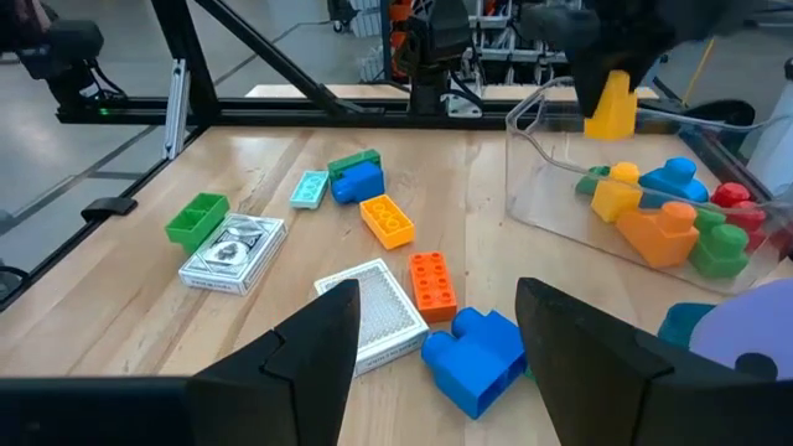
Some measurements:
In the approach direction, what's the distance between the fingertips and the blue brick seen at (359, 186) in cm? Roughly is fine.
35

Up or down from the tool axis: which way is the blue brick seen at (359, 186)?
down

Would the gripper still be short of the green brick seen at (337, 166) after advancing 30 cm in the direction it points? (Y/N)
Y

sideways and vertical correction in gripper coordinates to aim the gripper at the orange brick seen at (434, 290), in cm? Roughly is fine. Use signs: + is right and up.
(2, -11)

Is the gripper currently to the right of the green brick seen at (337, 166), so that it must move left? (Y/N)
Y

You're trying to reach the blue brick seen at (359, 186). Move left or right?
left

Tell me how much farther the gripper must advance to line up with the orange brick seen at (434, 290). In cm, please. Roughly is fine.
20

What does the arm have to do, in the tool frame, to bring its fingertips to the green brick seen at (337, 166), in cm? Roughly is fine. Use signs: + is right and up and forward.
(-8, -5, 38)

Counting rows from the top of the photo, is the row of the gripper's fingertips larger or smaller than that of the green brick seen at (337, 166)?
larger

